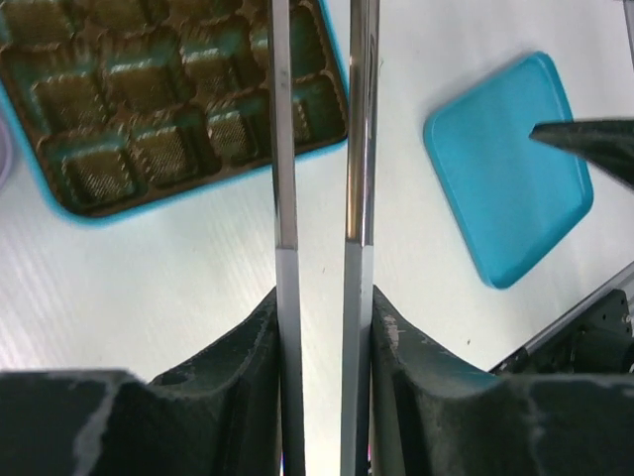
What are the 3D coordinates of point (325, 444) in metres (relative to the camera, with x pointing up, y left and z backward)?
(-0.167, -0.007, -0.345)

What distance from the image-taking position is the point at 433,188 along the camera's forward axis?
1.247 feet

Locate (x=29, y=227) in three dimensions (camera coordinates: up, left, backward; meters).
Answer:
(0.006, 0.167, -0.252)

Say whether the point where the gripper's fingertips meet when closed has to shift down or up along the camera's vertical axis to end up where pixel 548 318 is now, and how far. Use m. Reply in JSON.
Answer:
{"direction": "down", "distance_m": 0.069}

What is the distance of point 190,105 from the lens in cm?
25.7

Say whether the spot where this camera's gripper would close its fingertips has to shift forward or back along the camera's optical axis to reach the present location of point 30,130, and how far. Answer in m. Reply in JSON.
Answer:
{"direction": "forward", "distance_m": 0.056}

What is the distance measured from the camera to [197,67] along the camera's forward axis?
10.17 inches

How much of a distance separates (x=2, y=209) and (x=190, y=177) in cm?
10.8

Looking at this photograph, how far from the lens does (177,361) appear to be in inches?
11.50

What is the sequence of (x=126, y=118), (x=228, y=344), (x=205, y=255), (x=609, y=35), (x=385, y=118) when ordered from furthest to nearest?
(x=609, y=35), (x=385, y=118), (x=205, y=255), (x=126, y=118), (x=228, y=344)

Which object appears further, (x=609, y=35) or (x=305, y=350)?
(x=609, y=35)

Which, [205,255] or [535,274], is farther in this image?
[535,274]

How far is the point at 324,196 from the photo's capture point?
1.095 ft

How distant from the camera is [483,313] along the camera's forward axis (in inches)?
16.36

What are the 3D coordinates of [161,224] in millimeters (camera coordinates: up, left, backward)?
(9, 101, -284)

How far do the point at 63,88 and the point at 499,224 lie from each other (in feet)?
1.21

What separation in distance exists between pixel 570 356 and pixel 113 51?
20.03 inches

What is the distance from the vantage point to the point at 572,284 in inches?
18.66

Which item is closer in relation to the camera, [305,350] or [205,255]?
[205,255]

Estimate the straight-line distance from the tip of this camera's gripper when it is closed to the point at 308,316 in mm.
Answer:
188

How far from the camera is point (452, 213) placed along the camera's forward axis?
39.1 centimetres

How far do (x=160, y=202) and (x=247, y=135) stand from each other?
7.0 cm

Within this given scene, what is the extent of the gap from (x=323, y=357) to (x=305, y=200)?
125 millimetres

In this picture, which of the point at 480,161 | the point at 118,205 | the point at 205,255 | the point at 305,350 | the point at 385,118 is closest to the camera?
the point at 118,205

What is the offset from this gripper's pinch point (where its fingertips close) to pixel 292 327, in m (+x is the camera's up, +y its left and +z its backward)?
(-0.003, 0.009, 0.042)

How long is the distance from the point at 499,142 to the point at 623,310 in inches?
11.38

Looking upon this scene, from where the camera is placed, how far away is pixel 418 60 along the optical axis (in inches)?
14.39
